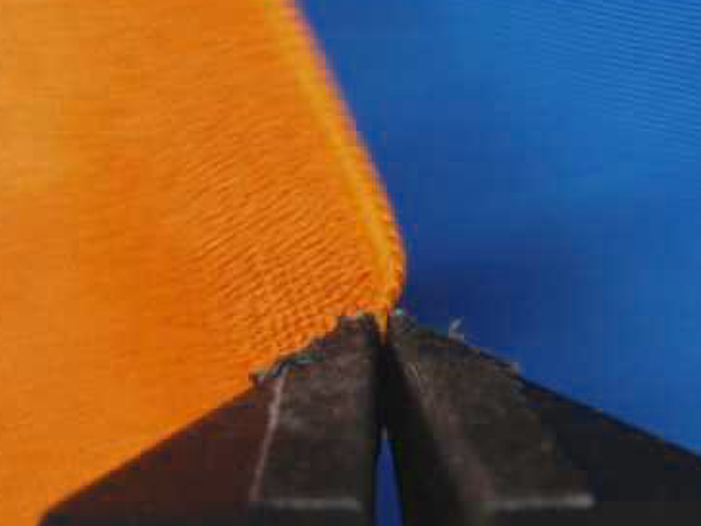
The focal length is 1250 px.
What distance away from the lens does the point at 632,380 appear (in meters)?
0.219

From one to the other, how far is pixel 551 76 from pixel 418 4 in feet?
0.094

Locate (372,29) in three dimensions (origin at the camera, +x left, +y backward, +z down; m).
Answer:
(-0.004, -0.237, -0.044)

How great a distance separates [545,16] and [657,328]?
0.063 metres

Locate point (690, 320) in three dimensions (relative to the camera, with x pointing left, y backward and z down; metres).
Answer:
(-0.060, -0.223, 0.010)

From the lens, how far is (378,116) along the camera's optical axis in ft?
0.760

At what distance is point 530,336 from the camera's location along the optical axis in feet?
0.723

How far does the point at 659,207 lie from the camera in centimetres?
22.9

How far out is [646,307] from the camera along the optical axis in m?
0.223

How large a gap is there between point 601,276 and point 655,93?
0.038 m

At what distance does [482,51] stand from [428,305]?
5.1cm

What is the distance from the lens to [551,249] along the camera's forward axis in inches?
8.88

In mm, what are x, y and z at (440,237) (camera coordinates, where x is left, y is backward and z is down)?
(-16, -225, -4)

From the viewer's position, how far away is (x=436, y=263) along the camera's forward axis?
0.224 m

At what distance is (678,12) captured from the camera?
24.1cm

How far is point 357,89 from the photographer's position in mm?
233
